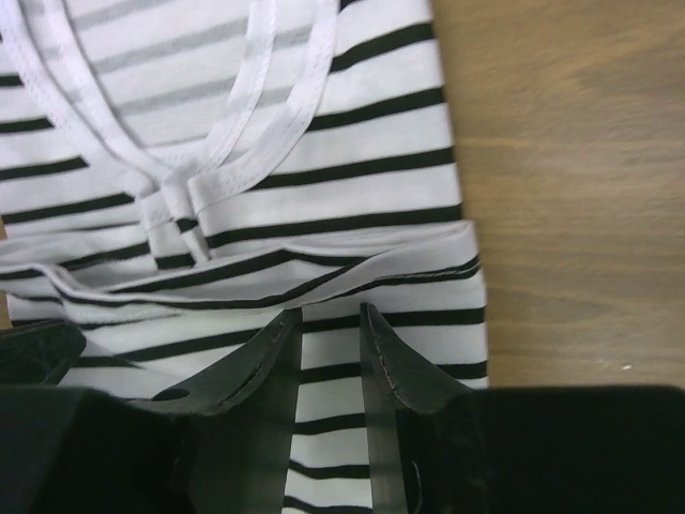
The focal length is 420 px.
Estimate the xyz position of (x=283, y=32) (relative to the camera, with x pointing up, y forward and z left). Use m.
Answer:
(0.077, 0.143, 0.021)

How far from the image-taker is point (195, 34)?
6.05 inches

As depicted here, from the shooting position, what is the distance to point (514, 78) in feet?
0.430

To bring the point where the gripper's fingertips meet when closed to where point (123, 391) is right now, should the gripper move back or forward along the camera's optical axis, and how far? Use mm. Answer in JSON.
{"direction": "forward", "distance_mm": 41}

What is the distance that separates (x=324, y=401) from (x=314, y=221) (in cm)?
6.9

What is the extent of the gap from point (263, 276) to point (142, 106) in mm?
83

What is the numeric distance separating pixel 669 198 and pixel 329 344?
4.68 inches

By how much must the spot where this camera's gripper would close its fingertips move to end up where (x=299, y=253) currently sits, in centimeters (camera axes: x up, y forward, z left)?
(2.2, 0.2, 1.1)

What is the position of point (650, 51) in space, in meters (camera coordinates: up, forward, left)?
(0.060, 0.120, -0.088)

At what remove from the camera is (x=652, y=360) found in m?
0.135

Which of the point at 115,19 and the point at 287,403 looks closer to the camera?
the point at 287,403

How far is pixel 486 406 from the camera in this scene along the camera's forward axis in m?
0.033

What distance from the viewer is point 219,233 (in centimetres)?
16.3

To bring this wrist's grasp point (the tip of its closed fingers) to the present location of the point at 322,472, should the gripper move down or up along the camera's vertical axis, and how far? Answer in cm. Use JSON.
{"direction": "down", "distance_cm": 6.5}

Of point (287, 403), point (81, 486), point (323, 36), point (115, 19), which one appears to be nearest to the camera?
point (81, 486)

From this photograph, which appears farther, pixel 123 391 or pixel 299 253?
pixel 123 391

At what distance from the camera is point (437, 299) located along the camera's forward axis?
143mm

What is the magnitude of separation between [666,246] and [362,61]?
0.110m

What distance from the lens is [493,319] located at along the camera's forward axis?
0.147 metres

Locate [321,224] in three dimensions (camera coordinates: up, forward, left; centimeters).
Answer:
(1.3, 15.1, 0.8)

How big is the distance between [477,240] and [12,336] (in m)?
0.171

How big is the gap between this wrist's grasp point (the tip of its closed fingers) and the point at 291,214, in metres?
0.039

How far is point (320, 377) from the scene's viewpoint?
160 mm

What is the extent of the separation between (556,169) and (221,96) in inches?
4.65

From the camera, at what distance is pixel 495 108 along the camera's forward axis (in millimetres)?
134

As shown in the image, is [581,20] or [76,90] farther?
[76,90]

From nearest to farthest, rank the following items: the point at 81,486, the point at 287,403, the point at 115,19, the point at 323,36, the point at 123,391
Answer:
1. the point at 81,486
2. the point at 287,403
3. the point at 323,36
4. the point at 115,19
5. the point at 123,391
